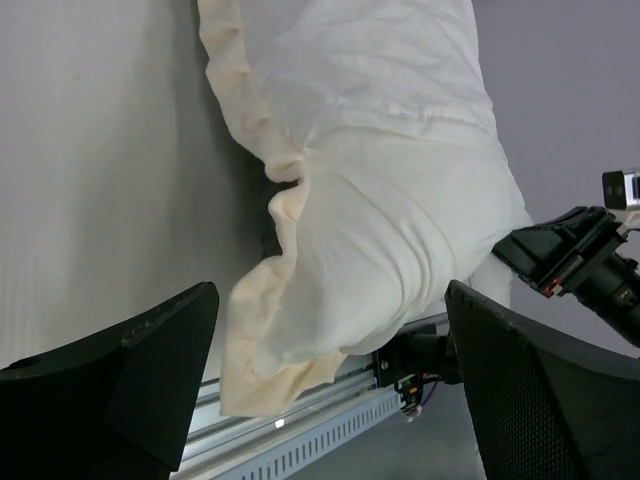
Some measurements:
**In the camera image, which side of the hand is the pillow at pixel x=400, y=250 on: right or left?**
right

**If the pillow at pixel x=400, y=250 stays put, which way does the frill at pixel x=256, y=350 go to reach it, right or left?**
right

**In the image, is the pillow at pixel x=400, y=250 down or up with respect to the frill at pixel x=256, y=350?**
up

